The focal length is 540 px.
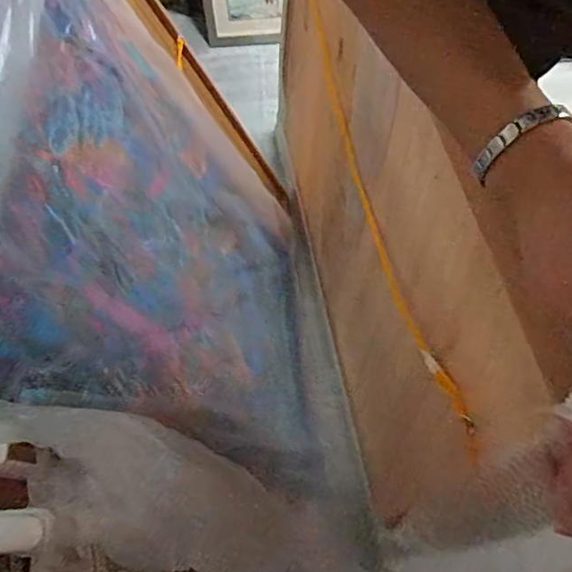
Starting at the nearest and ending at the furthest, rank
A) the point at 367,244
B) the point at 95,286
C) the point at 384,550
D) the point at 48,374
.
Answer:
the point at 48,374, the point at 95,286, the point at 367,244, the point at 384,550

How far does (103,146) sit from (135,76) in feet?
0.539

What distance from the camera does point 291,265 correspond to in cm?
114.9

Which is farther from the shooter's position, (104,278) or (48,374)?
(104,278)

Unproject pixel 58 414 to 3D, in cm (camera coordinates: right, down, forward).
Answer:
(-15.3, 8.6, 37.6)

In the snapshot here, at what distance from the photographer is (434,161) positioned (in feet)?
1.666

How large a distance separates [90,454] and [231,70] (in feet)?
4.295

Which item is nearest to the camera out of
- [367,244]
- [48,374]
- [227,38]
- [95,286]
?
[48,374]

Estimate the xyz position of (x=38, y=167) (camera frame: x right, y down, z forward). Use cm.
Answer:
(-20.0, -9.7, 43.5)

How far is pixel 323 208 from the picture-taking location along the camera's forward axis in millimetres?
1016

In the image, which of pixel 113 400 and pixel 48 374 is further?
pixel 113 400

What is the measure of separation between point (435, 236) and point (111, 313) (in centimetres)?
31.3

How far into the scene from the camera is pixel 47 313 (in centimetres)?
40.9

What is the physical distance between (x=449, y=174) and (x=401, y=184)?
0.418ft

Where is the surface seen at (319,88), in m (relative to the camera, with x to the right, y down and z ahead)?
(0.059, -0.346, 0.912)

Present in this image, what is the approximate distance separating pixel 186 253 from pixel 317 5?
490 millimetres

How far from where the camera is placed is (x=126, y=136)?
584 mm

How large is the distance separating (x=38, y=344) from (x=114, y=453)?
9.6cm

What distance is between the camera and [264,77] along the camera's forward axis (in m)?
1.482

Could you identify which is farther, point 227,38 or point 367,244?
point 227,38

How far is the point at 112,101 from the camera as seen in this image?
0.579 m

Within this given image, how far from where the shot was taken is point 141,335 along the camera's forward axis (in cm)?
52.0

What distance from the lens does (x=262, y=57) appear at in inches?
58.48
